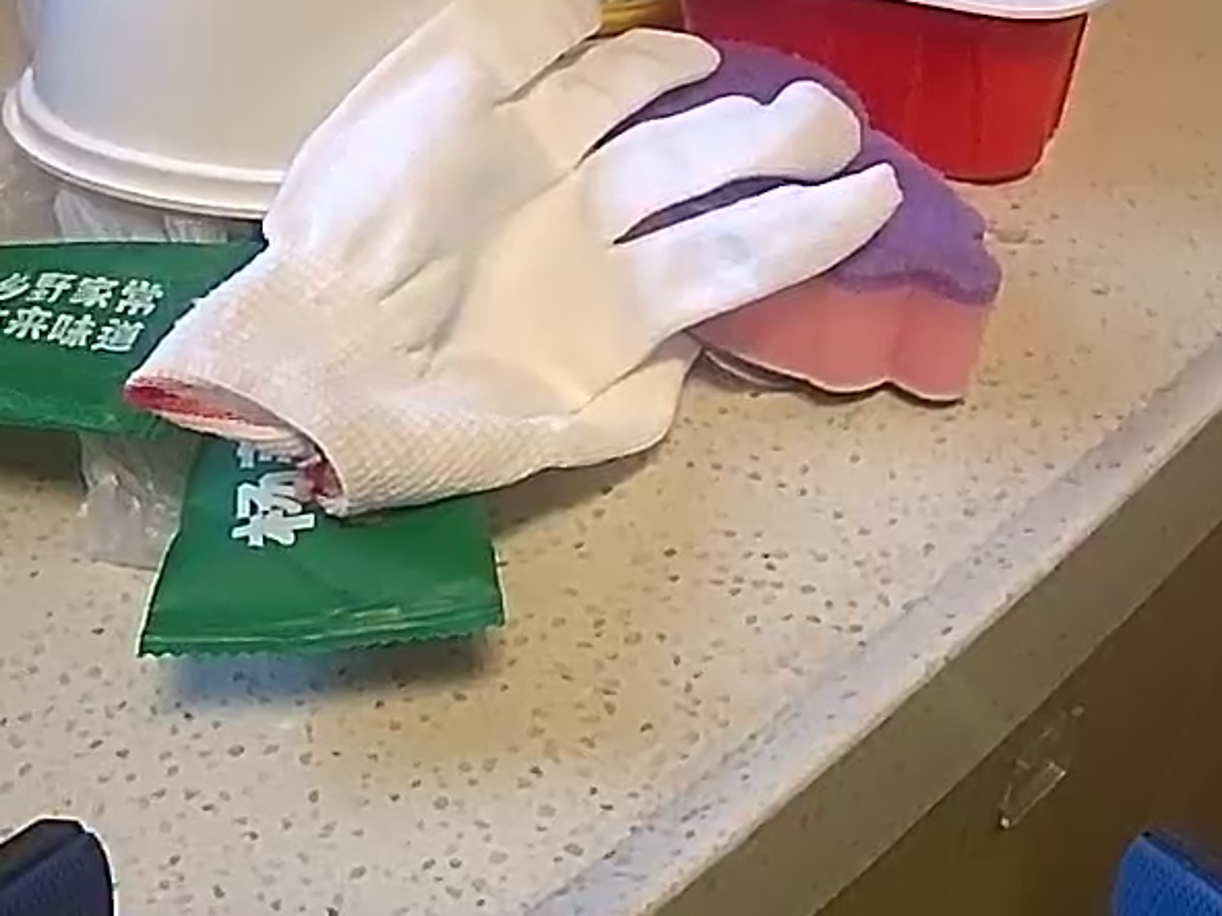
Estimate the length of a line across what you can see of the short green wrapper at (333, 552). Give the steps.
Physical size ≈ 5.7 cm
Edge pixels: (166, 552), (495, 552)
Size in the image = 495 - 166 = 329 px
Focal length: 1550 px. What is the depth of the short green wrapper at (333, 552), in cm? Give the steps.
Distance = focal length * physical size / size in the image = 1550 * 5.7 / 329 = 26.9 cm
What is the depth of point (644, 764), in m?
0.258
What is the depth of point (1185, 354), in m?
0.333
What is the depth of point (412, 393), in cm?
26.4
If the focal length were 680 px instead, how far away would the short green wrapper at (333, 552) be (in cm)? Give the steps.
Distance = focal length * physical size / size in the image = 680 * 5.7 / 329 = 11.8 cm
